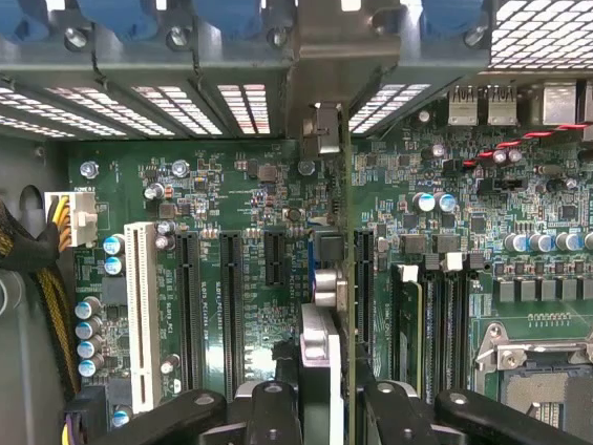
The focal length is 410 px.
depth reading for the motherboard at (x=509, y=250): 8 inches
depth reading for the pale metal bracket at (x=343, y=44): 3 inches
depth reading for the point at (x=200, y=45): 3 inches
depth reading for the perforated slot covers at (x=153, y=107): 5 inches
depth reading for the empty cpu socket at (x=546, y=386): 8 inches
